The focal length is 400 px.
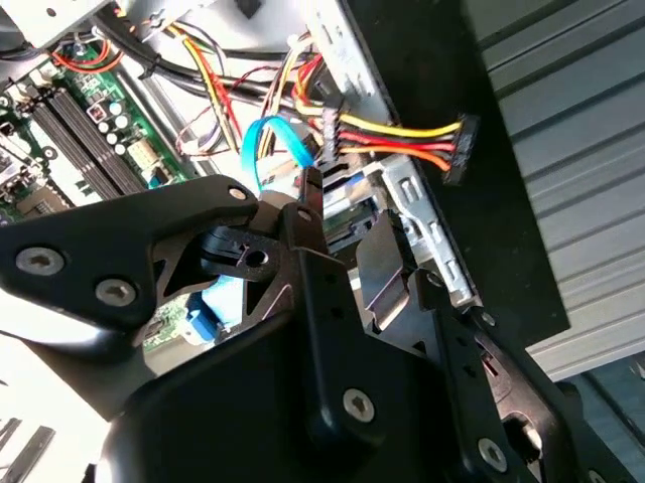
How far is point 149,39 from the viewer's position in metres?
0.253

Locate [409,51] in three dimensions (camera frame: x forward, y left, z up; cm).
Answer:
(13.7, -3.0, 6.5)

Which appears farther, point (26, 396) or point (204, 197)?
point (204, 197)

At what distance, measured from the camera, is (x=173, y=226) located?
86 millimetres

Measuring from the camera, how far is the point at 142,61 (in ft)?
0.791

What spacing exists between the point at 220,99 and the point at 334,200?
0.333 feet

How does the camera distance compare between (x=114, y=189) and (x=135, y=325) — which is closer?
(x=135, y=325)

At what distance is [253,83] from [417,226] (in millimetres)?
137

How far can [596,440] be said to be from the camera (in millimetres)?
90

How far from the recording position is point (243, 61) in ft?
0.966

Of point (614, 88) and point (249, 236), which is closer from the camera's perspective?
point (249, 236)

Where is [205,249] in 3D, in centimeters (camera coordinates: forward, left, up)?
(10.5, 3.1, -0.3)

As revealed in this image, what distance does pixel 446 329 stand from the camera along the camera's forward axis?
0.314ft

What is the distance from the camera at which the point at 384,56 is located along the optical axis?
0.451 ft

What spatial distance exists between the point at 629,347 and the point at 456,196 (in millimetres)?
424

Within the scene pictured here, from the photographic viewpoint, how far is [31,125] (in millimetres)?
299

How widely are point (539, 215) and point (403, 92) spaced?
0.284 m

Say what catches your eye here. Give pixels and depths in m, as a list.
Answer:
- loose power connector (459,152): 0.140 m
